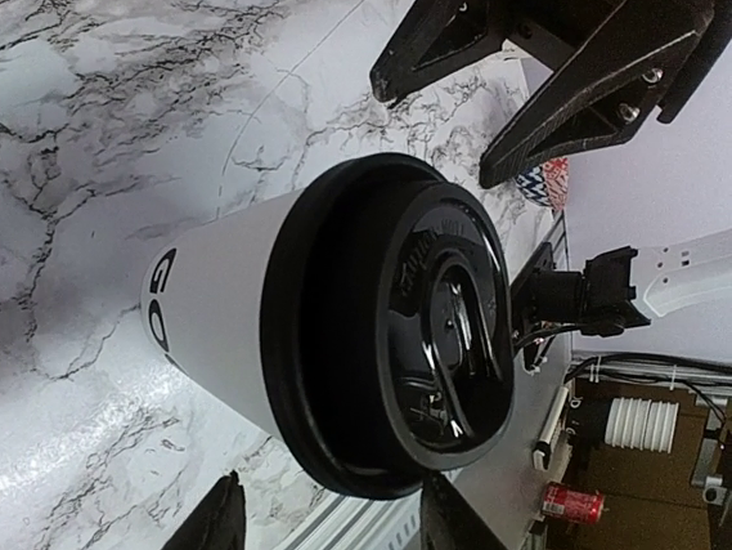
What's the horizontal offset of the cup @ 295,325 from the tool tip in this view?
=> Left 0.3 inches.
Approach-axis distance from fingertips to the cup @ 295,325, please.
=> Roughly 0.3 inches.
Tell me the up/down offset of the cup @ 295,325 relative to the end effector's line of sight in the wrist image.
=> Up 1.7 inches.
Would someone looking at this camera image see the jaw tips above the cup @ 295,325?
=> No.
